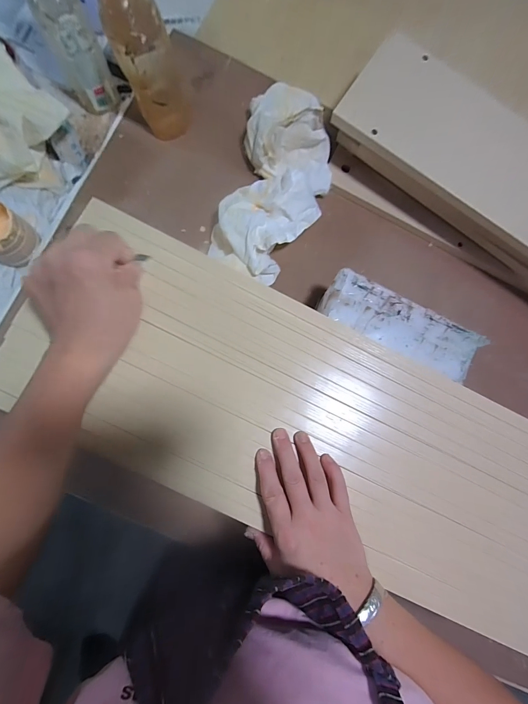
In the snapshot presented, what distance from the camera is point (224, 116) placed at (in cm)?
57.7

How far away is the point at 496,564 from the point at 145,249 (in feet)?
1.63

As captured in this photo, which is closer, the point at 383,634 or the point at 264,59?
the point at 383,634

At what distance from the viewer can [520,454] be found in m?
0.31

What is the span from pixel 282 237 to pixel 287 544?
1.354ft

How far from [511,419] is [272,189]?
1.427ft

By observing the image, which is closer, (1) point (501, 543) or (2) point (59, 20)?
(1) point (501, 543)

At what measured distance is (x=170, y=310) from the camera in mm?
329

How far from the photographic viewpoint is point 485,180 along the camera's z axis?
0.48 m

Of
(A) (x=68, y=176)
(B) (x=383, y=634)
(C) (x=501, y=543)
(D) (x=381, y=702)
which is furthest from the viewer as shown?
(A) (x=68, y=176)

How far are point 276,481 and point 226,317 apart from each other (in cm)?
17.3

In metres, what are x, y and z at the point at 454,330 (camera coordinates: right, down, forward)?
(0.261, -0.023, 0.404)

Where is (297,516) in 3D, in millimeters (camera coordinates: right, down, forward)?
(33, 155, 263)

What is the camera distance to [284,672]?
0.19 metres

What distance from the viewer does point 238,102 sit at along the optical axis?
587 millimetres

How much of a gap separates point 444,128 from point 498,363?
1.207 ft

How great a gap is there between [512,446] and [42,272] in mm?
481

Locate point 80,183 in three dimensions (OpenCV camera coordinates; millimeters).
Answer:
(-281, -253, 555)

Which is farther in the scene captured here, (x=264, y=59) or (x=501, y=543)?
(x=264, y=59)

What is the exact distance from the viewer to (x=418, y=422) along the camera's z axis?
1.022 feet

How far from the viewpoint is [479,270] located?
1.735 feet

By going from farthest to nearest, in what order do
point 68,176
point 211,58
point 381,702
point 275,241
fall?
point 211,58
point 68,176
point 275,241
point 381,702

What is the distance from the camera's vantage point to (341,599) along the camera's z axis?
0.702 ft
